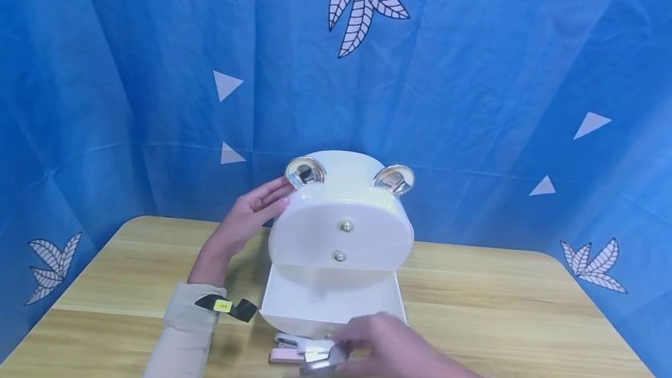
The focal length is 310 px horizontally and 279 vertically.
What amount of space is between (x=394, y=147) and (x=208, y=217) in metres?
0.453

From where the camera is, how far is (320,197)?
0.471m

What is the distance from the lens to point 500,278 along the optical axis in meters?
0.666

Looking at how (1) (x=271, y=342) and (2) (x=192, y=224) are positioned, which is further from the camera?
(2) (x=192, y=224)

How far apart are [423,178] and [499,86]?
0.710ft

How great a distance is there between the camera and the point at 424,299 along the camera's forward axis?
2.078ft

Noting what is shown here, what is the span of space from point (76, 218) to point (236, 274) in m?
0.312

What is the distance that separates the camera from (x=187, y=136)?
56.4 centimetres

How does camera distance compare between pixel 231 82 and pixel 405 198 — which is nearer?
pixel 231 82

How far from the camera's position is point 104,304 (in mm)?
483

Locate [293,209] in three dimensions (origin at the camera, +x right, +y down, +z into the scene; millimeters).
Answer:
(-62, 33, 445)

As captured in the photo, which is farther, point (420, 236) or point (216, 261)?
point (420, 236)

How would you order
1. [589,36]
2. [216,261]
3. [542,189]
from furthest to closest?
[542,189] > [589,36] > [216,261]

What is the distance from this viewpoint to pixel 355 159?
566 millimetres

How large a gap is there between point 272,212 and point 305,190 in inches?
2.72

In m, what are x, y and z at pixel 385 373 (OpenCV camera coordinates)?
(0.054, 0.227, 0.338)

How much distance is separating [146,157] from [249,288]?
0.352 metres

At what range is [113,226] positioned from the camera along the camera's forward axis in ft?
2.037

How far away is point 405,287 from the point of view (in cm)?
67.7

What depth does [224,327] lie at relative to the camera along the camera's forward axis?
1.600 ft

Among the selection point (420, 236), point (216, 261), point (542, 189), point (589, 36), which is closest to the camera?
point (216, 261)

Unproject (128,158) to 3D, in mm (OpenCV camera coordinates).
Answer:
(-413, -69, 585)

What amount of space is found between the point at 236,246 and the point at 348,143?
0.290 metres
